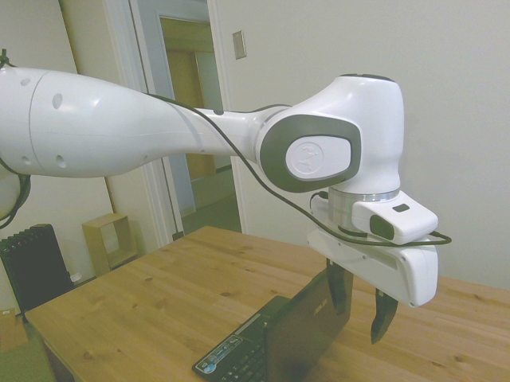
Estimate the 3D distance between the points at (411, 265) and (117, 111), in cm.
33.7
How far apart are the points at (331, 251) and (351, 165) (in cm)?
16.9
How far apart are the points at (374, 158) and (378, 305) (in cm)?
19.2
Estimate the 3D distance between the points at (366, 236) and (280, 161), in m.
0.152
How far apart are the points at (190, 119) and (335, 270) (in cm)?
29.8
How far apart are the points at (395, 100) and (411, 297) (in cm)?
21.4
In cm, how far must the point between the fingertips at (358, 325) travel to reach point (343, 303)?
3.9
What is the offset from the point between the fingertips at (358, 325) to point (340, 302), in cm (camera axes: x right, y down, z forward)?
-2.0, -2.5, 2.5
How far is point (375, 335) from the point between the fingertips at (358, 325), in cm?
4.4
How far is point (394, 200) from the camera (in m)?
0.362
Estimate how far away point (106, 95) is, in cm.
30.0
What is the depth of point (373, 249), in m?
0.381
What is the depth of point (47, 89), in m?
0.281
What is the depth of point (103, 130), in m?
0.295
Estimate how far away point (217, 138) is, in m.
0.424
